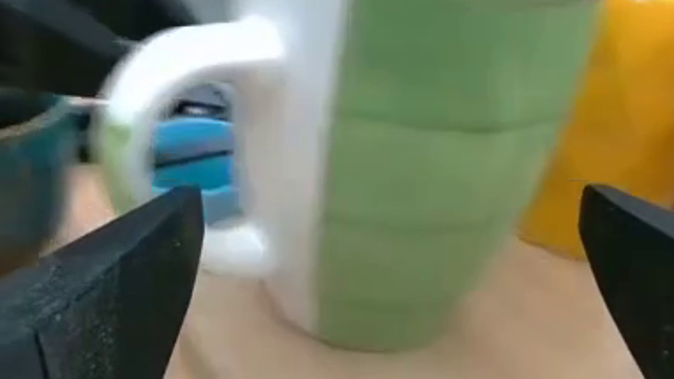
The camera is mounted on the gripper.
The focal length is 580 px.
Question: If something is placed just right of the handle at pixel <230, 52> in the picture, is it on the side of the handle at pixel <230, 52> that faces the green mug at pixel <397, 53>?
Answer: yes

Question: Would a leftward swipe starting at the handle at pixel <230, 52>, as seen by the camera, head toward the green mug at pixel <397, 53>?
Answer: no

